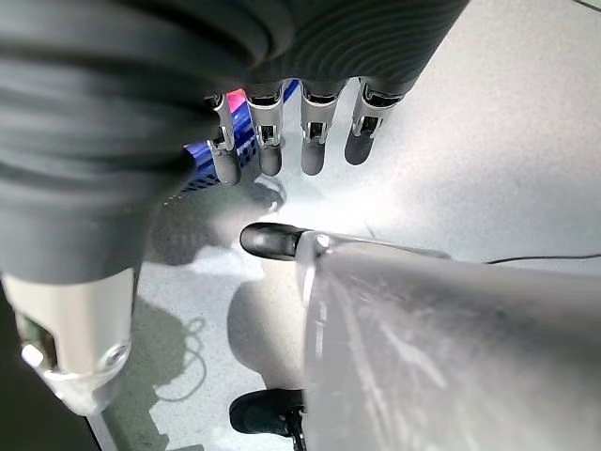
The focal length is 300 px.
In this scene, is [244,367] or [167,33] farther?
[244,367]

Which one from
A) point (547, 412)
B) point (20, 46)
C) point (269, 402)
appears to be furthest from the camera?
point (269, 402)

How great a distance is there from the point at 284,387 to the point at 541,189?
0.626 meters

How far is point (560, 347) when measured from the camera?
9.6 cm

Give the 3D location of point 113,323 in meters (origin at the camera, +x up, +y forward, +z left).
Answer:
(-0.014, 0.050, 0.029)

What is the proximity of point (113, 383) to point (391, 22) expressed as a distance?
9.6 centimetres

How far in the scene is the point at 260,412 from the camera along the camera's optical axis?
540 mm

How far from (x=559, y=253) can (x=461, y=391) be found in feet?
2.158

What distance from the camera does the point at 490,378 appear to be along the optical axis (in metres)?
0.098

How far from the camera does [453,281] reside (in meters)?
0.151

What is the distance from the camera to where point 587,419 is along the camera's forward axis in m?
0.075

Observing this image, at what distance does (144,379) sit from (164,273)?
21.6cm

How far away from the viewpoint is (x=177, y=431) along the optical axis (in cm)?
59.8

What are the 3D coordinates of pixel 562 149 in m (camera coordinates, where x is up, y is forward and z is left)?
(0.171, 0.561, -0.528)

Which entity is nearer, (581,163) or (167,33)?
(167,33)

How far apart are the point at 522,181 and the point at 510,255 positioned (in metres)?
0.141

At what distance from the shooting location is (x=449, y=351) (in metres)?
0.115

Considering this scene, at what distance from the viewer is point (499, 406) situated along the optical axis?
9.1 centimetres

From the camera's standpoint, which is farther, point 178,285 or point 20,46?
point 178,285

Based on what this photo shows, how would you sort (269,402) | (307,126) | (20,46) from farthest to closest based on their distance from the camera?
(269,402), (307,126), (20,46)

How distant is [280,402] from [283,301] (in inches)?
7.17

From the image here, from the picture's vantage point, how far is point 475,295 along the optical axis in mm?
135

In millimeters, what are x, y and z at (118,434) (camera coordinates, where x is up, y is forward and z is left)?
(-394, 602, 338)
